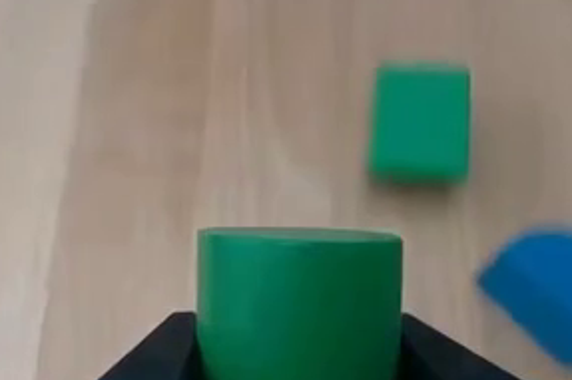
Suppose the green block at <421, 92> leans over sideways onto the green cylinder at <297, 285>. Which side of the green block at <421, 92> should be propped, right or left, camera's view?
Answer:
left
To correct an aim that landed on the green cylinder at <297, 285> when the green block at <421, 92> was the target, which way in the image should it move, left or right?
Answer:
right
